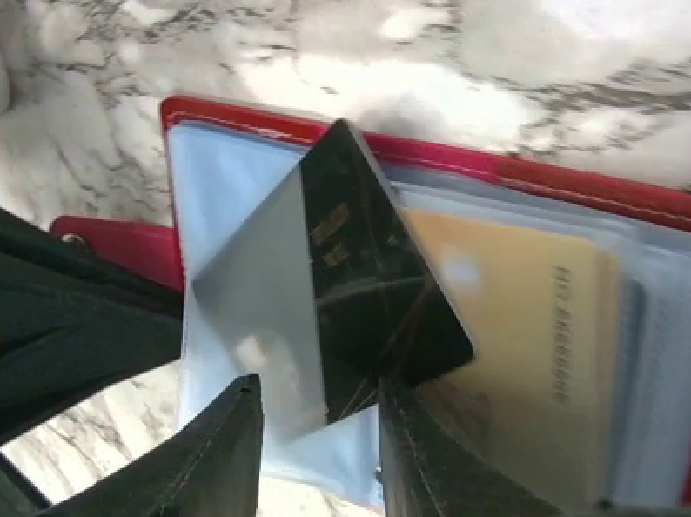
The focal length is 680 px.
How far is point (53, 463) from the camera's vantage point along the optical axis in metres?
0.373

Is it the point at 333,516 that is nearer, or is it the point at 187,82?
the point at 187,82

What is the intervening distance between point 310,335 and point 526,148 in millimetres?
68

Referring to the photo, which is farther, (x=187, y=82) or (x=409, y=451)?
(x=187, y=82)

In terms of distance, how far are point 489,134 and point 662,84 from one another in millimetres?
32

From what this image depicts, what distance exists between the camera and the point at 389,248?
0.135 m

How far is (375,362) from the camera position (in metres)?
0.149

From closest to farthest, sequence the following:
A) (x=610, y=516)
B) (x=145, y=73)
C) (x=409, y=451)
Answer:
(x=610, y=516), (x=409, y=451), (x=145, y=73)

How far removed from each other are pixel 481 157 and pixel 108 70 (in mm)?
126

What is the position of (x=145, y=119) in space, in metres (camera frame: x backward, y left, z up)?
(-0.201, 0.058, 0.040)

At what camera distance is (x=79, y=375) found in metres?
0.195

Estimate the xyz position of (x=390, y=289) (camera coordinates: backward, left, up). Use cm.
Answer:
(-13.8, -0.9, -0.6)

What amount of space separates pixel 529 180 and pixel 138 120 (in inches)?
4.93

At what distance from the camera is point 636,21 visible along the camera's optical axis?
0.350 ft

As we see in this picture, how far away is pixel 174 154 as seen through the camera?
0.180 metres

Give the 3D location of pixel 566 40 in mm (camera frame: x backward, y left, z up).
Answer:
(-115, -37, 36)

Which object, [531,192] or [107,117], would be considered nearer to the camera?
[531,192]

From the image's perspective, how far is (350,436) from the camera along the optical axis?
0.558 ft

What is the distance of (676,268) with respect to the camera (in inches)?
3.92

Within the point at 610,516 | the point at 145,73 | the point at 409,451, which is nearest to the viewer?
the point at 610,516

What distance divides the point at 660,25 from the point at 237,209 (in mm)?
102

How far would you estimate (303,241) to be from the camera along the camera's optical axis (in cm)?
15.6

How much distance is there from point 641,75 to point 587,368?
0.155 ft
